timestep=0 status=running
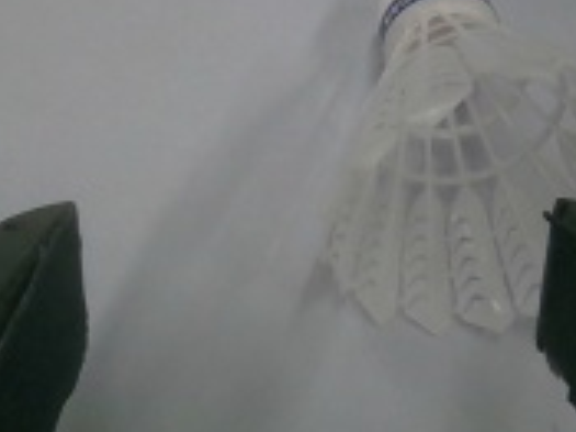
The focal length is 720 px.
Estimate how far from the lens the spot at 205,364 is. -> It's roughly 13.4 cm from the lens.
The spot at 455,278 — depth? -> Its depth is about 15.7 cm.
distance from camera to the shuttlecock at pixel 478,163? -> 17.1 cm.
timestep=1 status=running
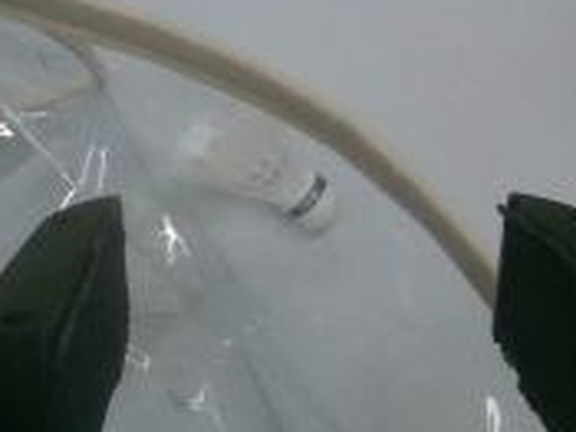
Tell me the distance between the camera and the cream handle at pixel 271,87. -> It's about 14.8 cm away.
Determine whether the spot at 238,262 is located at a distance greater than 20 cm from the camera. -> Yep.
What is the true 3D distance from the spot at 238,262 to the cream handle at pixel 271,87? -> Approximately 20.1 cm.
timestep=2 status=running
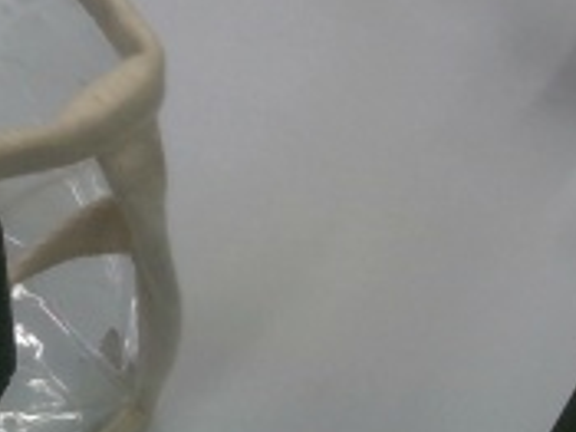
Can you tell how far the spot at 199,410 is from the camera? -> Approximately 29.8 cm.
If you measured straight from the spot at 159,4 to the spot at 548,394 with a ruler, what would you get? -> roughly 28.3 cm
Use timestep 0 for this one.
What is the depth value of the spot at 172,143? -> 15.2 cm, roughly.
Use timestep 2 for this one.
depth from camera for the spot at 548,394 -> Looks like 37.1 cm.
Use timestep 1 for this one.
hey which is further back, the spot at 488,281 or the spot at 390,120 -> I think the spot at 390,120.
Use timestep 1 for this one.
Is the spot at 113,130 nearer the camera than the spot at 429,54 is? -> Yep.
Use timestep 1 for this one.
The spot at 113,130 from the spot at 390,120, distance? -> Approximately 15.1 cm.
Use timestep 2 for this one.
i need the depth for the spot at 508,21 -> Roughly 47.3 cm from the viewpoint.
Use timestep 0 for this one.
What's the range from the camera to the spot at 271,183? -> That's 15.4 cm.
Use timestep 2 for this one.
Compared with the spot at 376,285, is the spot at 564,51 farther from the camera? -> Yep.
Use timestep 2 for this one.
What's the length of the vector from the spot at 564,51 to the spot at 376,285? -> 23.6 cm or so.
